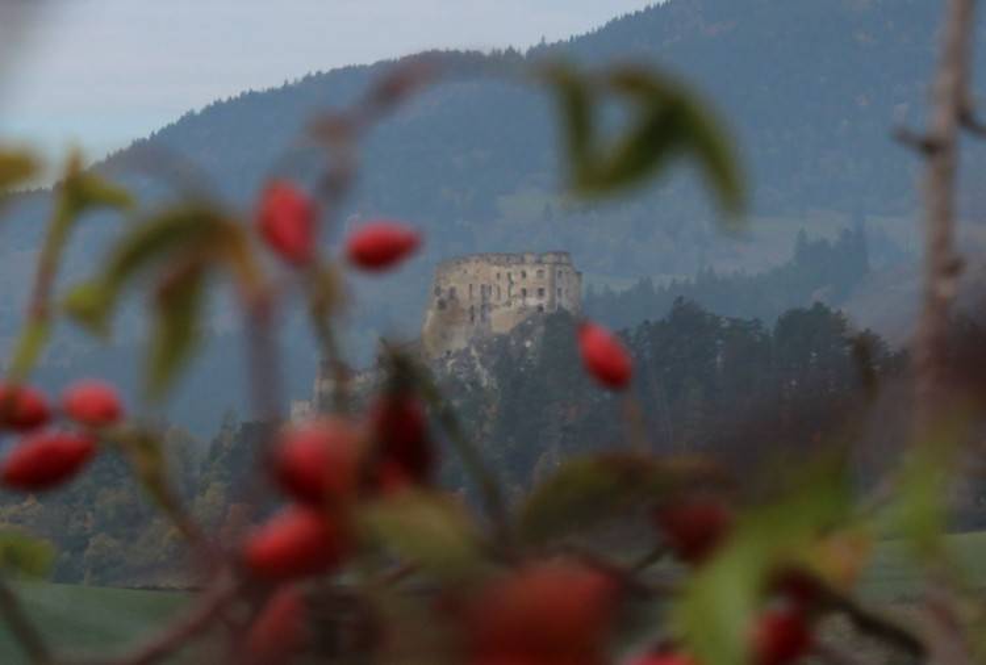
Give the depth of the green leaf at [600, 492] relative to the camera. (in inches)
18.4 in, roughly.

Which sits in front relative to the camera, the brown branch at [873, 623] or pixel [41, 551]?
The brown branch at [873, 623] is the nearer one.

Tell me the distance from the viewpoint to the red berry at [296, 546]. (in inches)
It's roughly 18.1 in from the lens.

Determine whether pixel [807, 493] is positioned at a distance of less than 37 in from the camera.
yep

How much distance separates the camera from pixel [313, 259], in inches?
About 18.1 in.

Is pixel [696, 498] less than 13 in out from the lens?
nope

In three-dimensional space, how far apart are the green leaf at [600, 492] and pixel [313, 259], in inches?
It's about 2.6 in.

